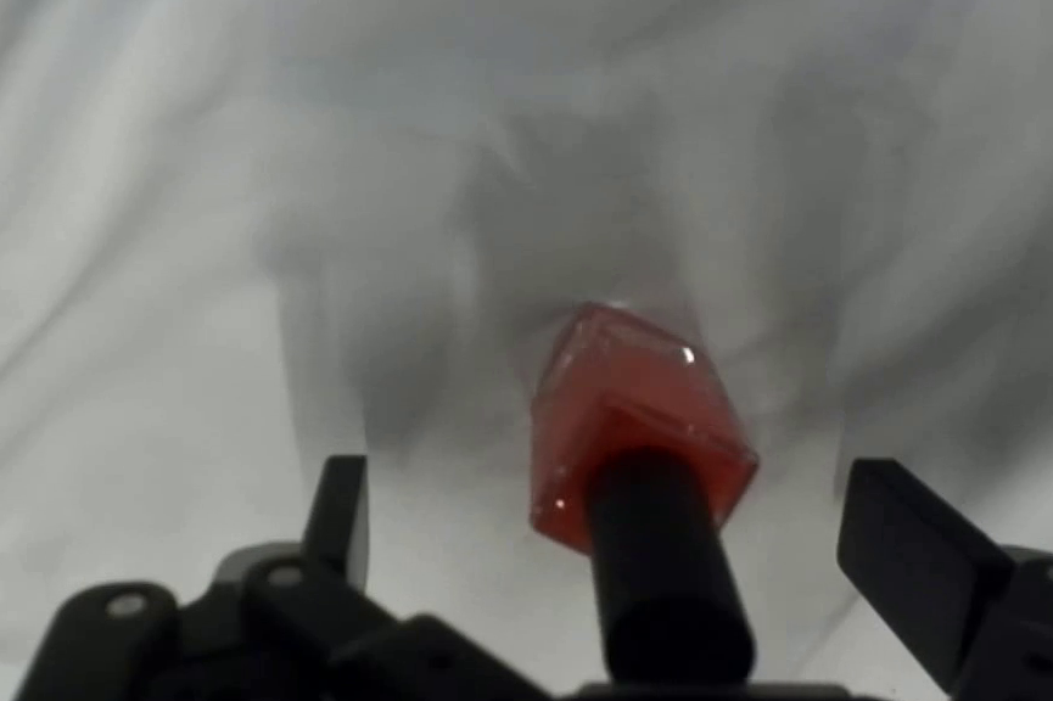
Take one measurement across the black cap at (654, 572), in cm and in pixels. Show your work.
True span ~ 1.6 cm
Endpoints: (594, 581), (727, 563)
Span in the image = sqrt((727 - 594)**2 + (581 - 563)**2) = 134 px
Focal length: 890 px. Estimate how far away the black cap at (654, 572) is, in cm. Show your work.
Distance = focal length * true span / span in the image = 890 * 1.6 / 134 = 10.6 cm
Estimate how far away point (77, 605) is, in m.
0.107
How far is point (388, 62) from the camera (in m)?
0.152
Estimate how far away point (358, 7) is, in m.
0.149
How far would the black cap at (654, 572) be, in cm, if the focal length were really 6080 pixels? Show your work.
Distance = focal length * true span / span in the image = 6080 * 1.6 / 134 = 72.6 cm
